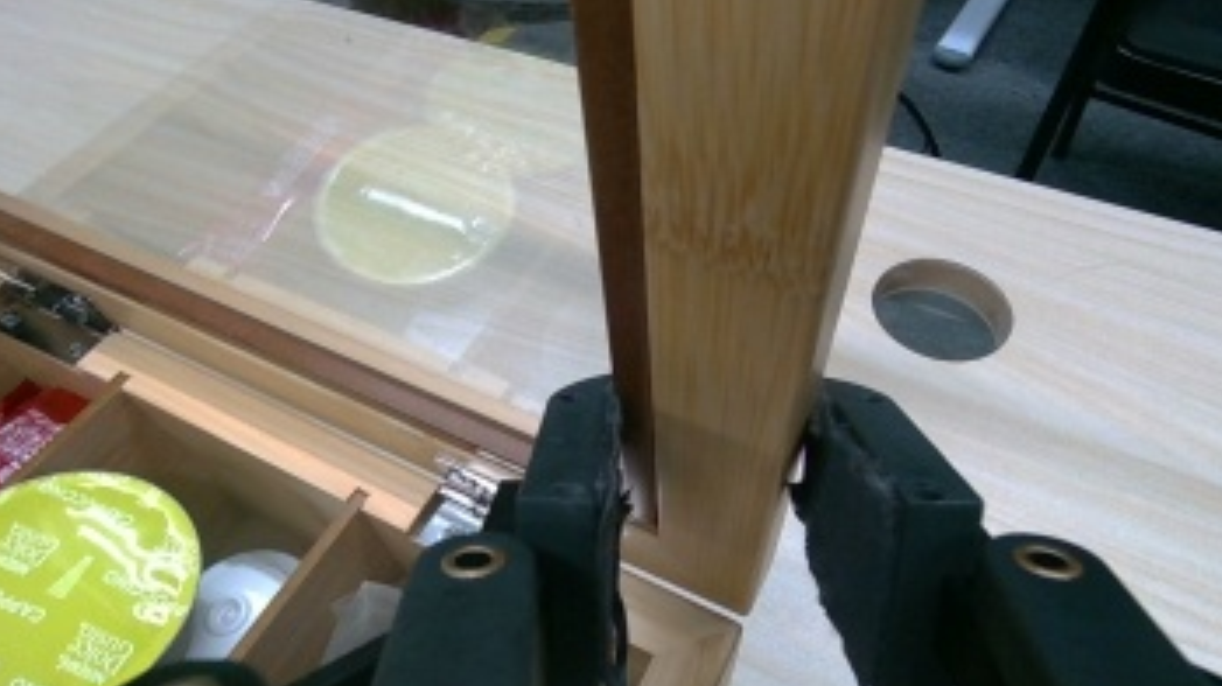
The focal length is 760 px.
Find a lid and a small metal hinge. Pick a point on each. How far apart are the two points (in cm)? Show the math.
Lid: pixel (295, 166), depth: about 33.4 cm
Small metal hinge: pixel (43, 309), depth: about 18.8 cm
Offset in the image plane: about 7.8 cm
Depth offset = 33.4 - 18.8 = 14.6 cm
Total distance = sqrt(offset in the image plane^2 + depth offset^2) = sqrt(7.8^2 + 14.6^2) = 16.6 cm
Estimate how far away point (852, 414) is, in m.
0.090
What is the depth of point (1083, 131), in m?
1.329
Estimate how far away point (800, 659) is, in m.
0.206
